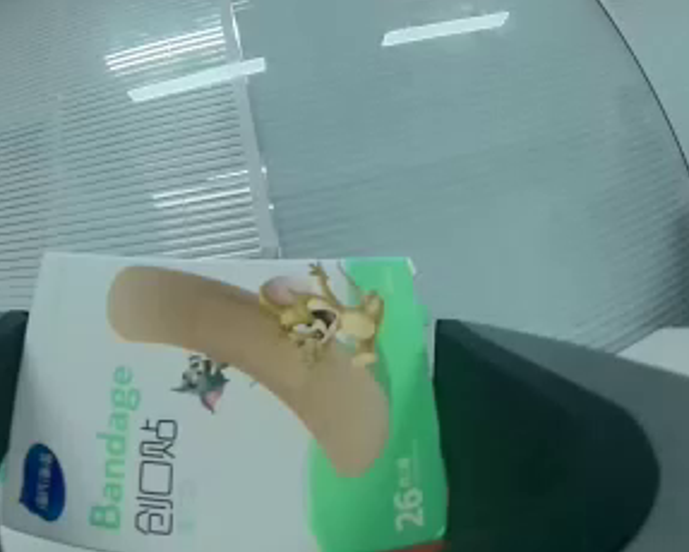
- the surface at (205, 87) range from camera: 706 mm
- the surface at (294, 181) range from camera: 710 mm
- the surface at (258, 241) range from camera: 702 mm
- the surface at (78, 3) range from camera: 677 mm
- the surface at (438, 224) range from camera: 729 mm
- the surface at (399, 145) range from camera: 728 mm
